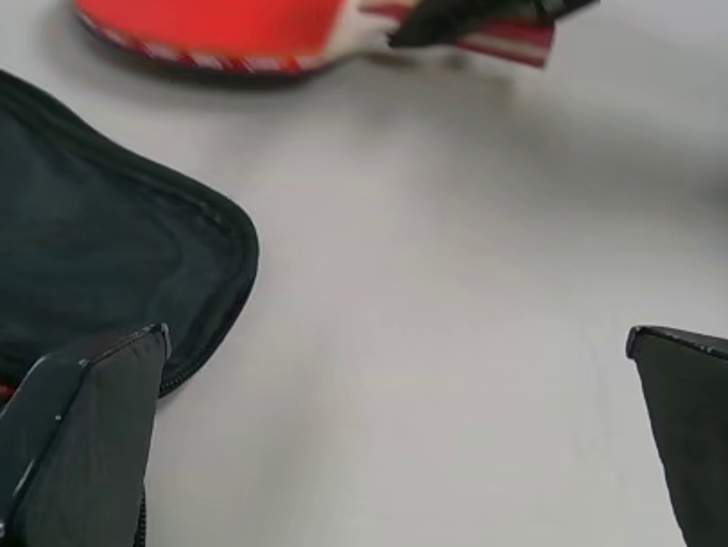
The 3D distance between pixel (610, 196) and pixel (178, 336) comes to 8.0in.
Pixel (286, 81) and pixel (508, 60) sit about 4.6in from each other.
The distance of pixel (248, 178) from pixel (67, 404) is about 9.6in.
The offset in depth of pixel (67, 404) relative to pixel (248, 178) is -9.3in.
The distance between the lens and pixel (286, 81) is 14.0in.
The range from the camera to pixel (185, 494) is 8.1in.
